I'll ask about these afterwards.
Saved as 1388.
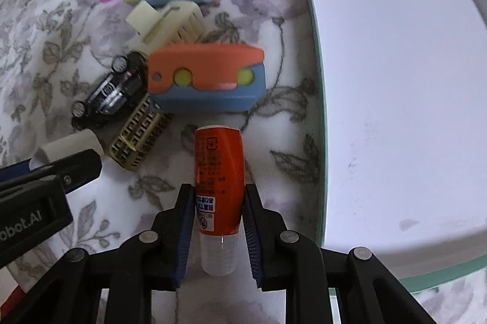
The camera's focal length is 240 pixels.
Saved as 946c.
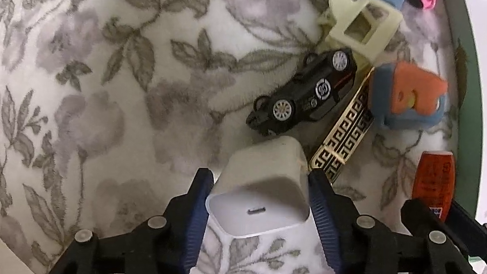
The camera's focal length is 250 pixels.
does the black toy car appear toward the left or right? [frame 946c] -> Right.
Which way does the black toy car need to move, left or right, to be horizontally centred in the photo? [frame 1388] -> Right.
